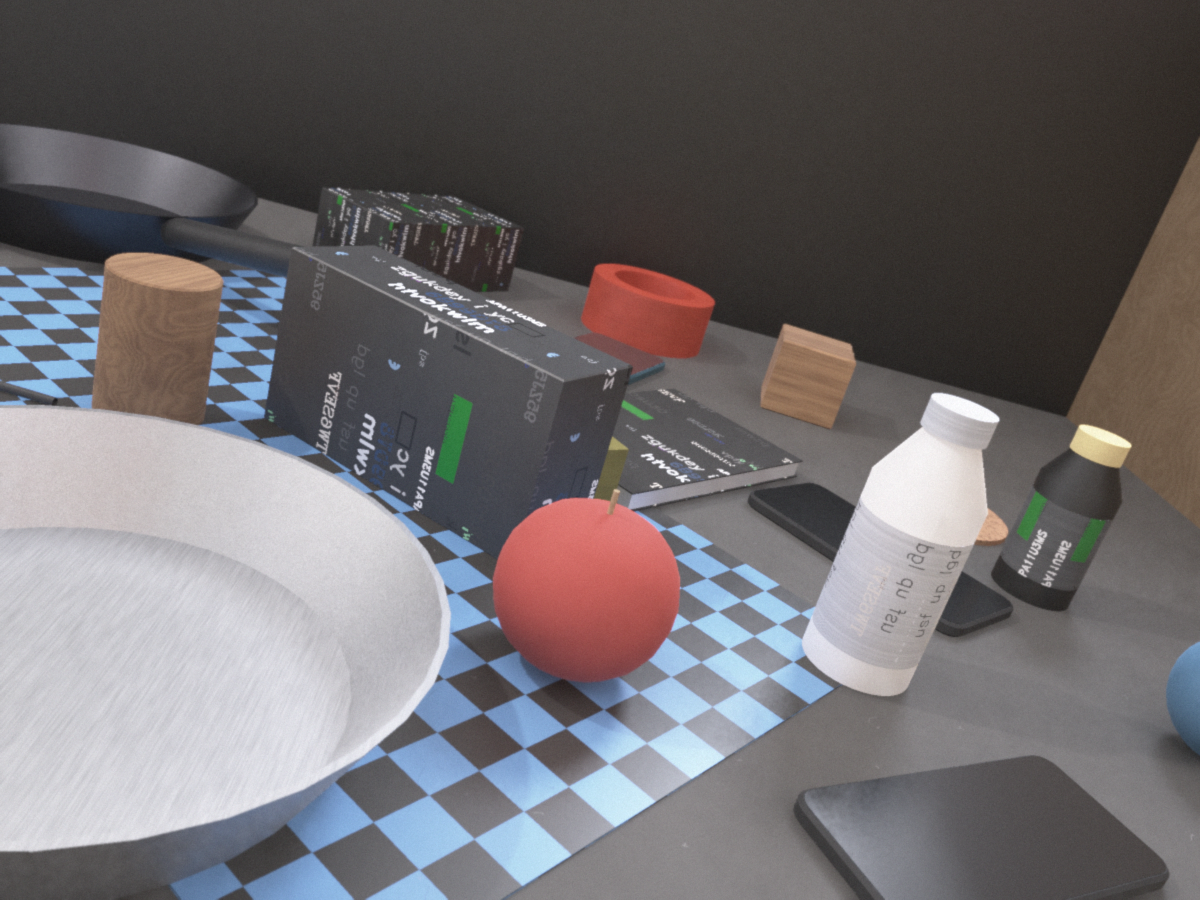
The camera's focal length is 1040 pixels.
> Report the point-to-point distance between the phone seen at (978, 836) and the bottle seen at (903, 551).
11.9 centimeters.
> How much distance separates the camera from the bottle seen at (903, 551)?
45.2 centimeters.
> What's the z-distance of the phone seen at (978, 836) from the camera?
39.0 centimeters.
> Which one is deeper in the image, the spot at pixel (136, 697) or the spot at pixel (840, 617)?
The spot at pixel (840, 617).
> Looking at this photo, would you say the spot at pixel (985, 798) is nearer to the camera than the spot at pixel (785, 159)? Return a boolean.
True
> depth of the spot at pixel (154, 615)
38.2 centimeters.
> I'd like the distance from the camera to the spot at pixel (0, 426).
40.6 centimeters.
